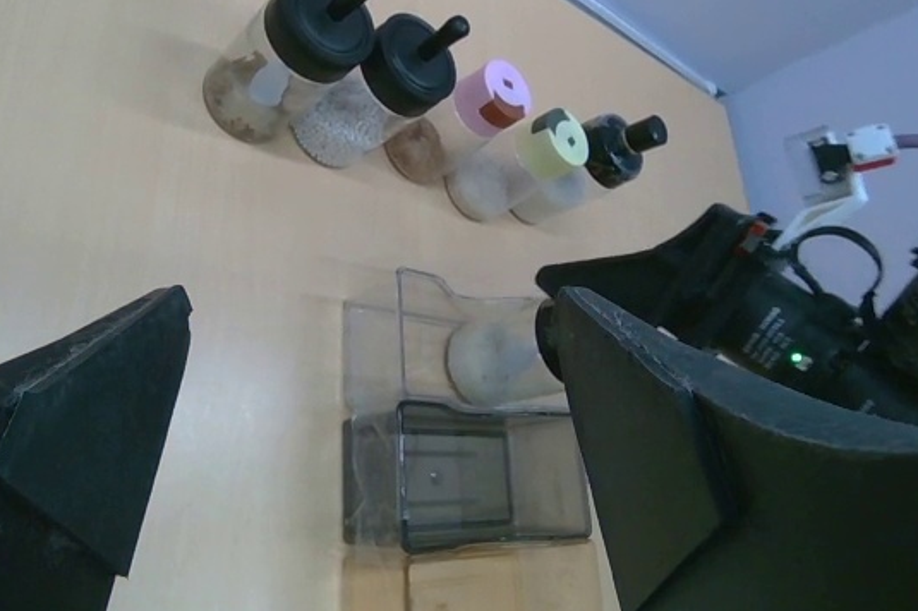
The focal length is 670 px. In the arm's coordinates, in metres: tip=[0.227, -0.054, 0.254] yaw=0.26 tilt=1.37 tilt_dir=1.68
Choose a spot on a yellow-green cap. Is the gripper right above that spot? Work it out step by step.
Yellow-green cap: pixel (551, 143)
Where the gripper would land: (81, 427)
Offset right in the image ≈ 0.259 m
Offset up in the image ≈ 0.208 m
Image right, in the arm's axes = (cos(yaw), sin(yaw)) = (cos(0.26), sin(0.26)) = (0.966, 0.257)
Image up, in the arm's axes = (-sin(yaw), cos(yaw)) = (-0.257, 0.966)
Move = offset right · image right + offset up · image up = 0.259 · (0.966, 0.257) + 0.208 · (-0.257, 0.966) = (0.197, 0.267) m
New position = tip + move = (0.227, -0.054) + (0.197, 0.267) = (0.424, 0.213) m
Length of the move = √(0.197² + 0.267²) = 0.332 m
Lined up (within 0.02 m)? 0.332 ≥ 0.02, so no
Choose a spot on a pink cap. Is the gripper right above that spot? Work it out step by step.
Pink cap: pixel (493, 96)
Where the gripper would land: (81, 427)
Offset right in the image ≈ 0.199 m
Offset up in the image ≈ 0.221 m
Image right, in the arm's axes = (cos(yaw), sin(yaw)) = (cos(0.26), sin(0.26)) = (0.966, 0.257)
Image up, in the arm's axes = (-sin(yaw), cos(yaw)) = (-0.257, 0.966)
Move = offset right · image right + offset up · image up = 0.199 · (0.966, 0.257) + 0.221 · (-0.257, 0.966) = (0.135, 0.265) m
New position = tip + move = (0.227, -0.054) + (0.135, 0.265) = (0.362, 0.211) m
Length of the move = √(0.135² + 0.265²) = 0.297 m
Lined up (within 0.02 m)? 0.297 ≥ 0.02, so no
